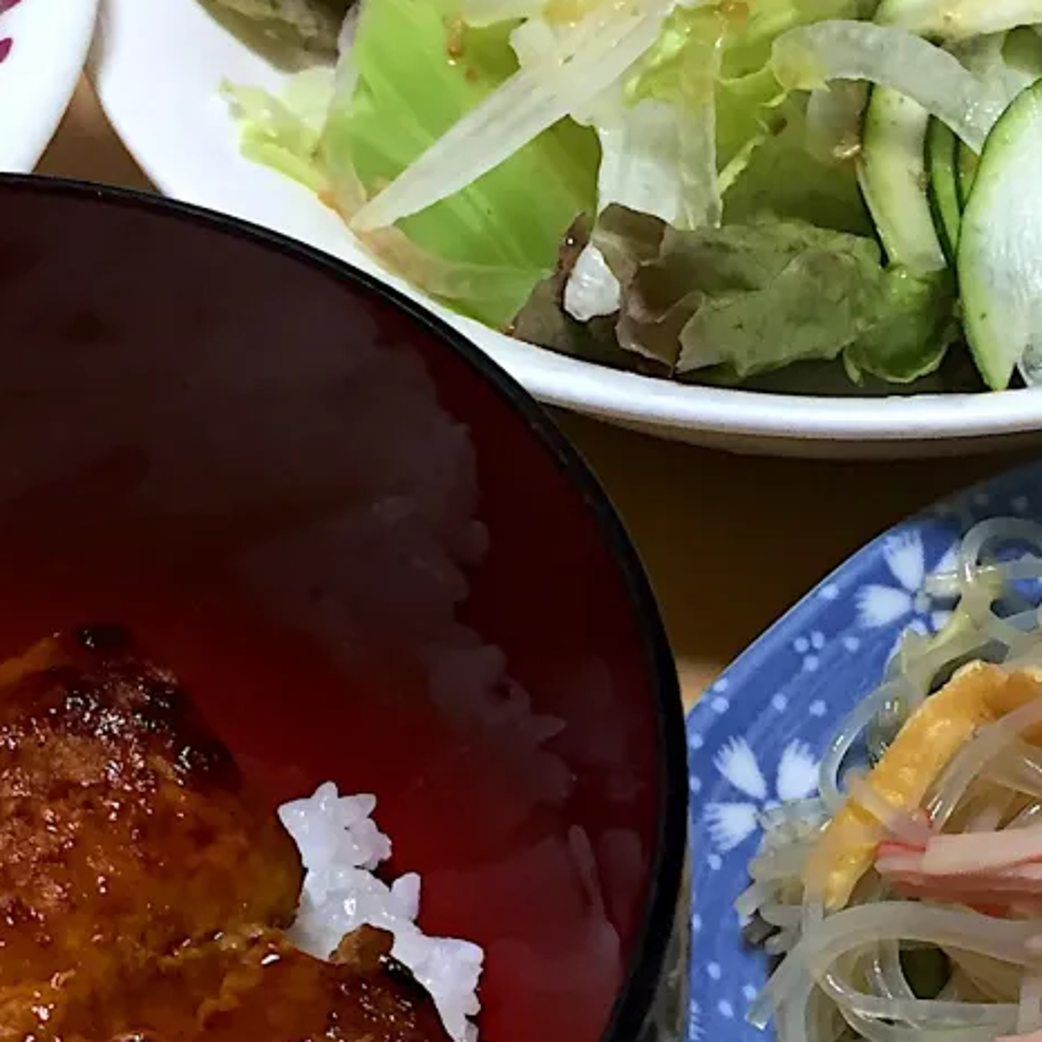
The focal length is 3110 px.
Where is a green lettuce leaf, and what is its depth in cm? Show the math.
Pixel: (747, 300)
Edge pixels: (542, 291), (953, 314)
Span in the image = √((953 - 542)² + (314 - 291)²) = 412 px
Real span ≈ 4.9 cm
Depth = focal length · real span / span in the image = 3110 · 4.9 / 412 = 37.0 cm
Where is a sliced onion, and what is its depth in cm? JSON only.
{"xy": [540, 90], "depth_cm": 39.2}
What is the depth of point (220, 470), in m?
0.330
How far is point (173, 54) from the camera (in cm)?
40.2
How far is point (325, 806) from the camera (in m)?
0.337
